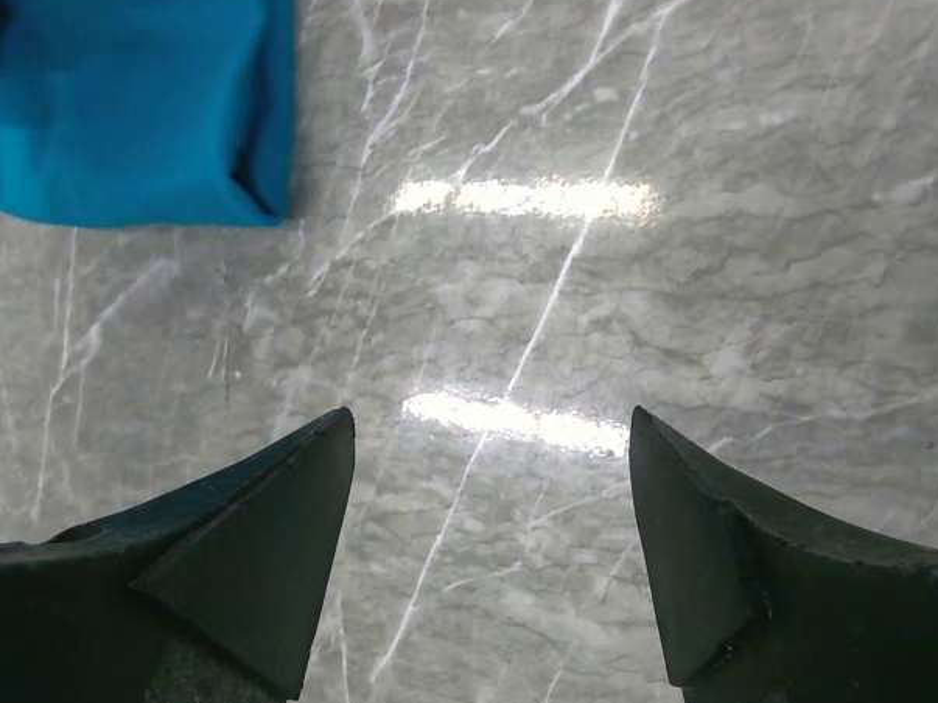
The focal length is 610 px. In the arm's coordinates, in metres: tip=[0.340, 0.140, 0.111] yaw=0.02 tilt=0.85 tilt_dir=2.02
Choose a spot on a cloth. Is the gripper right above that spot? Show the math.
Cloth: at (147, 89)
Spot straight below the gripper: (609, 368)
Error right in the image ≈ -0.221 m
Error up in the image ≈ 0.125 m
Image right, in the arm's axes = (cos(yaw), sin(yaw)) = (cos(0.02), sin(0.02)) = (1.000, 0.020)
Image up, in the arm's axes = (-sin(yaw), cos(yaw)) = (-0.020, 1.000)
Move = error right × image right + error up × image up = -0.221 × (1.000, 0.020) + 0.125 × (-0.020, 1.000) = (-0.224, 0.121) m
New position = tip + move = (0.340, 0.140) + (-0.224, 0.121) = (0.116, 0.261) m
Length of the move = √((-0.224)² + 0.121²) = 0.255 m
Lined up (within 0.02 m)? 0.255 ≥ 0.02, so no
